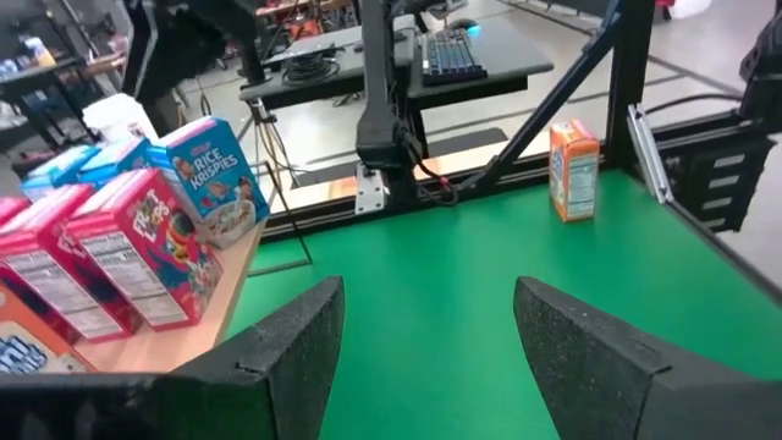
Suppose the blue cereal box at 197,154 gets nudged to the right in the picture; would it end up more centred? yes
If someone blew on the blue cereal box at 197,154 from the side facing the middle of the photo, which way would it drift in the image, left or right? left
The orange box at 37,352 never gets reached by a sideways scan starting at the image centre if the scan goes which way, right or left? right
